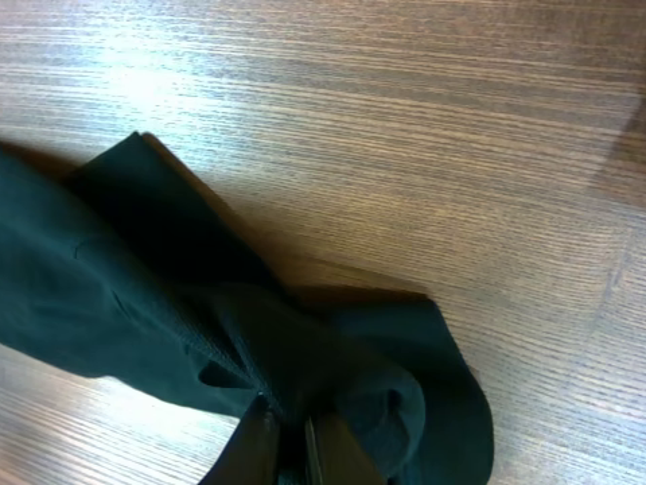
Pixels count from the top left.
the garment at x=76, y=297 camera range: 12 inches.
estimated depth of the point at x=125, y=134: 11 inches.
